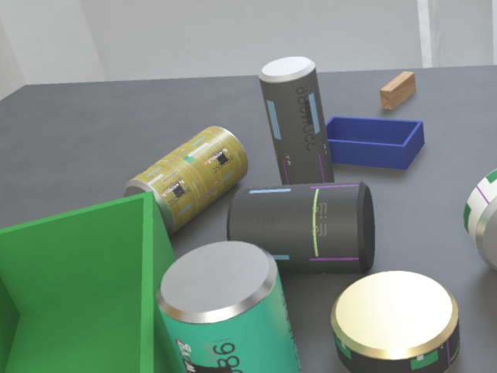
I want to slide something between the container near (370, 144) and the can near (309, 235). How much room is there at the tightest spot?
about 11.6 cm
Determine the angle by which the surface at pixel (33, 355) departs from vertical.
about 90°
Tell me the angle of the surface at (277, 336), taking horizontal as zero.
about 90°
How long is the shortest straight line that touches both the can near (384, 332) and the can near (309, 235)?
about 1.9 cm
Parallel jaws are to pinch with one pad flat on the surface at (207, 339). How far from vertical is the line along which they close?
about 90°
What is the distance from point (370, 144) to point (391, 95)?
about 13.3 cm
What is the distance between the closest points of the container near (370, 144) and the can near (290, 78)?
about 2.7 cm
